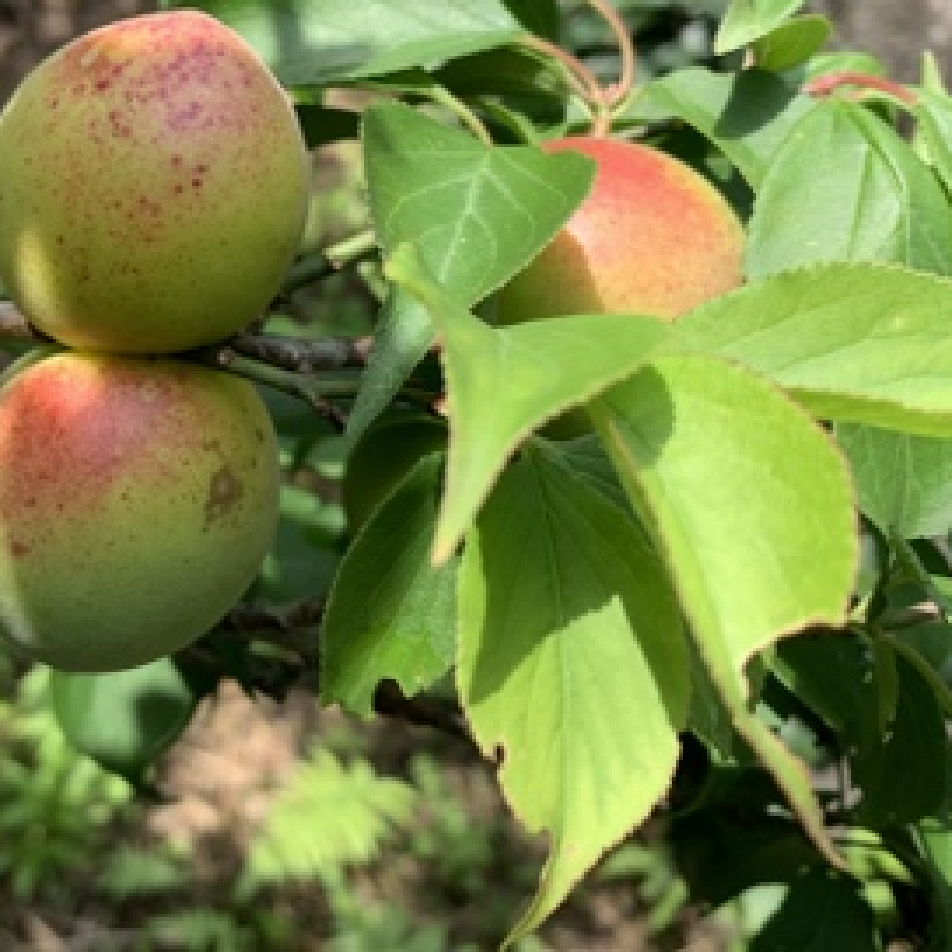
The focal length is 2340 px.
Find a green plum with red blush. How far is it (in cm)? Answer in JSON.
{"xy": [145, 187], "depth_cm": 31.8}
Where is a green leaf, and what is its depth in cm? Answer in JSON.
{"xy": [736, 526], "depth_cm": 24.6}
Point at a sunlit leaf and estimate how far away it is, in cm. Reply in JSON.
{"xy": [572, 666], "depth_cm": 26.1}
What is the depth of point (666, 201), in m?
0.328
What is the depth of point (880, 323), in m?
0.264
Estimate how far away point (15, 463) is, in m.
0.327
